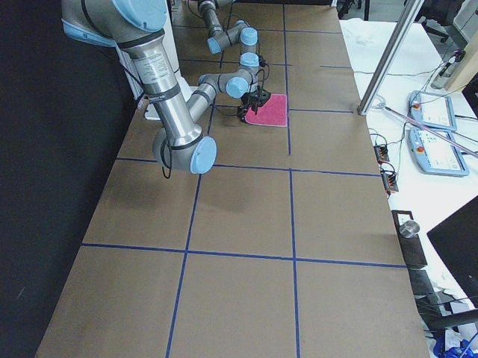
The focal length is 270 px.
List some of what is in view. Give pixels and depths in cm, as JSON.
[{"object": "orange connector box two", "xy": [388, 177], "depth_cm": 129.5}, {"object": "aluminium frame post", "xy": [376, 81], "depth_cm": 126.3}, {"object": "grabber reach tool", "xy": [378, 102], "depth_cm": 162.6}, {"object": "black tray with metal cylinder", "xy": [412, 247], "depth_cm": 106.6}, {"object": "orange connector box one", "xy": [382, 152], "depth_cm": 137.2}]
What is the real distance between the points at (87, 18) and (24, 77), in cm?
33.5
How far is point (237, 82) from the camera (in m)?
1.038
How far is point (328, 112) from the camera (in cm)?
145.2
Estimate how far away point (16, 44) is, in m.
0.748
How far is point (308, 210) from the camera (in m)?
1.118
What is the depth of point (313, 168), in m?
1.239
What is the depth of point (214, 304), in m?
0.916
